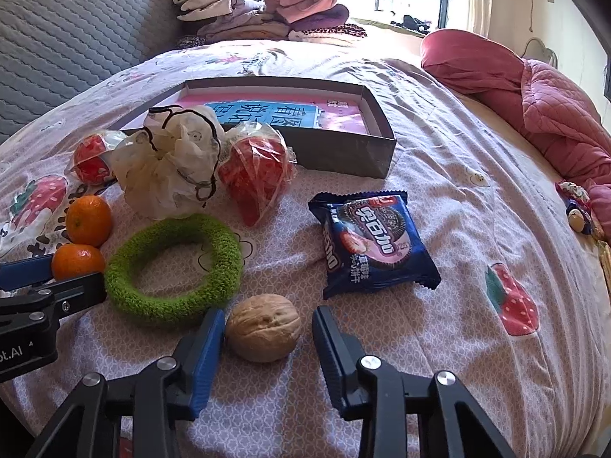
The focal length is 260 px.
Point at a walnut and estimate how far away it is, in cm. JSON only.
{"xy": [264, 326], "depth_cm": 10.4}
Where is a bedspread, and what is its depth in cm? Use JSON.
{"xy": [463, 331], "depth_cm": 11.3}
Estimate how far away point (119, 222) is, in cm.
17.3
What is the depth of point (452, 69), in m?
0.521
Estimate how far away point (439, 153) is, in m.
0.244
